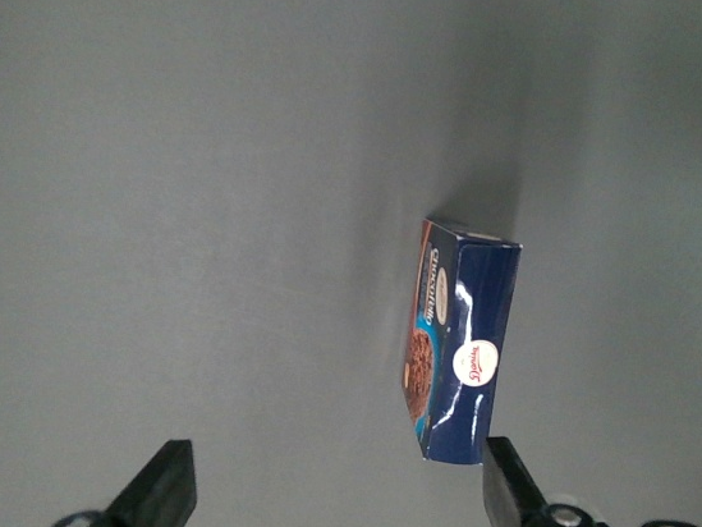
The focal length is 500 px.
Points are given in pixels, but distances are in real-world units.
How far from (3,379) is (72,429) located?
0.244ft

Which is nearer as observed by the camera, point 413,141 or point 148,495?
point 148,495

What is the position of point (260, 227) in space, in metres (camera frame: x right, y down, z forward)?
(-0.076, -0.030, 0.420)

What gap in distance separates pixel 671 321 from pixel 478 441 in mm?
264

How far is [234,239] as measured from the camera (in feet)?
1.39

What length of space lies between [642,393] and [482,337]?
0.887 feet

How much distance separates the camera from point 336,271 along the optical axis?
16.71 inches

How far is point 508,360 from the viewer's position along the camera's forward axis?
431mm

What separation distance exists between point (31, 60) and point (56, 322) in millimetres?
215

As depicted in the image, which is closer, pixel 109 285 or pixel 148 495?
pixel 148 495

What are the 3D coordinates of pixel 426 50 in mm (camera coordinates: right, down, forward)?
(59, -166, 390)

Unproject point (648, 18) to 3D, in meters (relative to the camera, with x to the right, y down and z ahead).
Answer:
(0.232, -0.190, 0.381)

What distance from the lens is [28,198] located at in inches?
16.69

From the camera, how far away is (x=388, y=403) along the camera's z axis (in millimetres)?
444

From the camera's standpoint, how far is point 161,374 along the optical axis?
1.466 feet

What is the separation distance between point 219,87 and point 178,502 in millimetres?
339

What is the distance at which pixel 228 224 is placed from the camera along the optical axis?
0.42 m

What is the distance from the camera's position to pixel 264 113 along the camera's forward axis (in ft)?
1.32

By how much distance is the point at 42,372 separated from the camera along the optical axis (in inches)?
17.75

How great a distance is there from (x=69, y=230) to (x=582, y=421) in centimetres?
48.1
